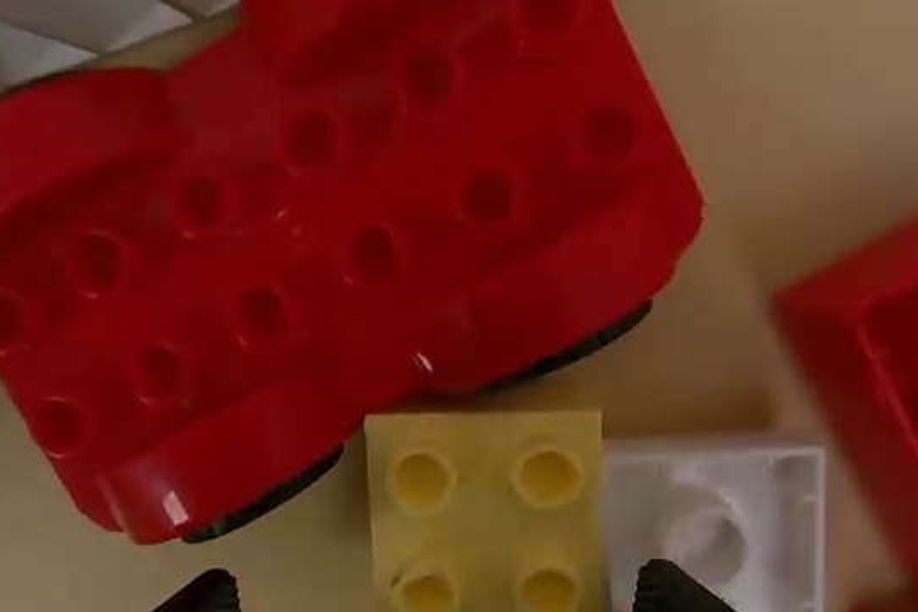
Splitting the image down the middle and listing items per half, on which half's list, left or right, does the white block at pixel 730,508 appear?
Right

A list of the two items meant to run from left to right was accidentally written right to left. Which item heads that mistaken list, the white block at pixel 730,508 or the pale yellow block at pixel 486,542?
The white block

